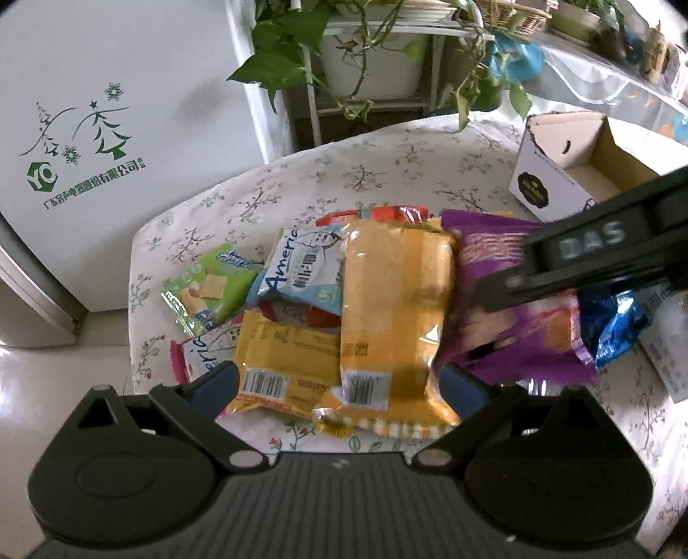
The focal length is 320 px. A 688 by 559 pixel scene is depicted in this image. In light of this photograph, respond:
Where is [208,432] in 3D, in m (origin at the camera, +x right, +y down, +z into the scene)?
(-0.032, 0.034, 0.067)

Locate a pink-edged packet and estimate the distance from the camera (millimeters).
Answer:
(201,357), 198 millimeters

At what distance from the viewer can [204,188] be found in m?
0.37

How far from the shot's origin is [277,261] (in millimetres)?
221

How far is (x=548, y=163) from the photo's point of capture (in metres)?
0.22

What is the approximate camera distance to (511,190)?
0.28 metres

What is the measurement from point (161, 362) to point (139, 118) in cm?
26.8

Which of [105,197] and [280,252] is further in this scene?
[105,197]

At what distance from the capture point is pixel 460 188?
305mm

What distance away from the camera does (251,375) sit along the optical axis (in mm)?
177

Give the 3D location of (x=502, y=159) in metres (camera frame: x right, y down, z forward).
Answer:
(0.200, -0.160, 0.338)

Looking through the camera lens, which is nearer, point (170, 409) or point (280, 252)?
point (170, 409)

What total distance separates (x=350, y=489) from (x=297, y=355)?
0.14 meters

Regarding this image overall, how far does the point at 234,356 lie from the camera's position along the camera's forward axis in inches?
7.36

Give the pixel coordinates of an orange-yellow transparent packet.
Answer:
(396, 310)

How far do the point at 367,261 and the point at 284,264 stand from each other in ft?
0.21

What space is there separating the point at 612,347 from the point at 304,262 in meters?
0.22

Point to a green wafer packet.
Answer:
(211,288)

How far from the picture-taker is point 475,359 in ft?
0.51

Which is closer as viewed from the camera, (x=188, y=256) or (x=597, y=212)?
(x=597, y=212)
